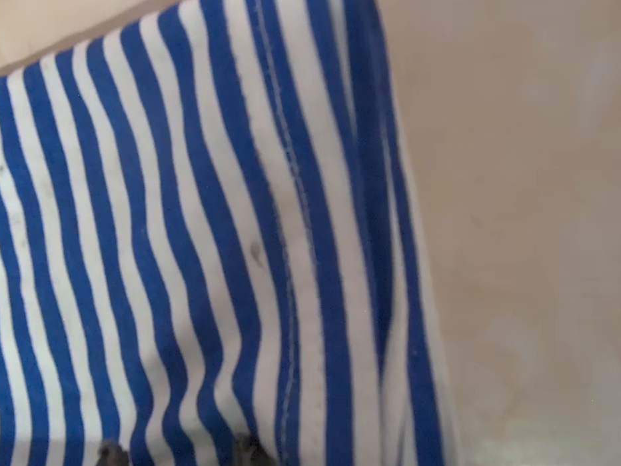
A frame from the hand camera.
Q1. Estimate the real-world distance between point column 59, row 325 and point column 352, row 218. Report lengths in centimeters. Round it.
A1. 7 centimeters.

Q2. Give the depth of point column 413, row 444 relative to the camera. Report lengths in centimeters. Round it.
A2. 9 centimeters.

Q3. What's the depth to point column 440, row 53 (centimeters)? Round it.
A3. 9 centimeters.

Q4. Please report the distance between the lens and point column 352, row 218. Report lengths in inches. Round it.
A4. 3 inches.

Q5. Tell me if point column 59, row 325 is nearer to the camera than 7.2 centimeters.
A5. No.

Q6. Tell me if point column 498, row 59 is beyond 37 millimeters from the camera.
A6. Yes.

